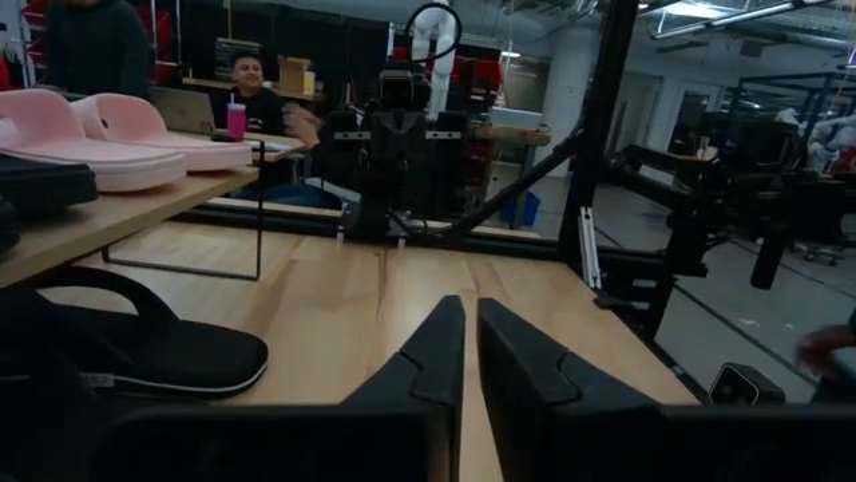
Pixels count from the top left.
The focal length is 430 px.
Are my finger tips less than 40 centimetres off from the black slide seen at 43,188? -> Yes
